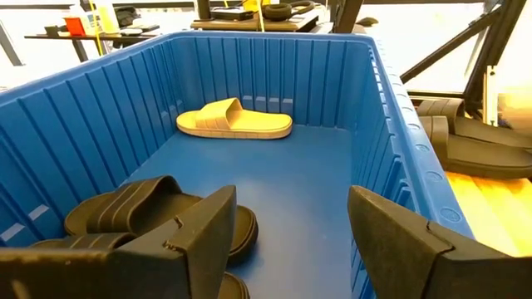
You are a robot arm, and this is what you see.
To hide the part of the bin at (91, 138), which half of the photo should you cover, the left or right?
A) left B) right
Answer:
A
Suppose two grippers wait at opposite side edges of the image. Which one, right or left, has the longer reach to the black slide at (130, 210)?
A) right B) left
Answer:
A
